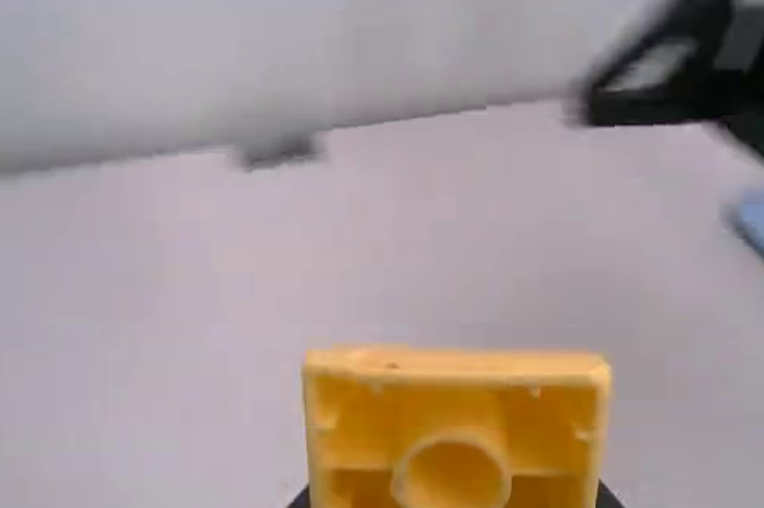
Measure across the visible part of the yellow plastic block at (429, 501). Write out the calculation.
Physical size ≈ 3.4 cm
Opposite edges: (310, 501), (596, 501)
Apparent size = 596 − 310 = 286 px
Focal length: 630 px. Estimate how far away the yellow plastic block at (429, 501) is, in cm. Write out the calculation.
Depth = focal length × physical size ÷ apparent size = 630 × 3.4 ÷ 286 = 7.5 cm
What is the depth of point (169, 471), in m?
0.299
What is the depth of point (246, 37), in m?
0.431
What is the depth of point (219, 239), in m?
0.401
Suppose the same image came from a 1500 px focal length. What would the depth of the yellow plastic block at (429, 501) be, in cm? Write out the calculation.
Depth = focal length × physical size ÷ apparent size = 1500 × 3.4 ÷ 286 = 17.8 cm
